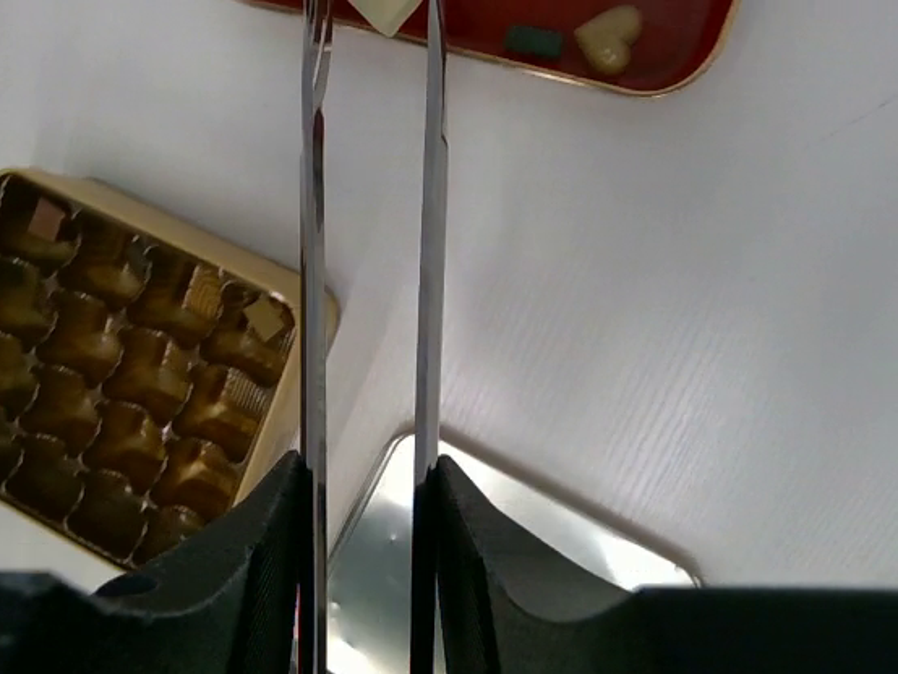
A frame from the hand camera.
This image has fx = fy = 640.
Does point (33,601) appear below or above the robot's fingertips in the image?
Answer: Below
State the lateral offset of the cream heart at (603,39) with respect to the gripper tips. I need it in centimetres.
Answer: 9.8 centimetres to the right
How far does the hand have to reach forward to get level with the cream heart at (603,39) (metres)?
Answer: Approximately 0.210 metres
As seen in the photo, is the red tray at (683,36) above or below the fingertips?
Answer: Above
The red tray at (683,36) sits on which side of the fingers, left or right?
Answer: Right
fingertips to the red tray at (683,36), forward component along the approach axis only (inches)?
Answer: Approximately 8.3 inches
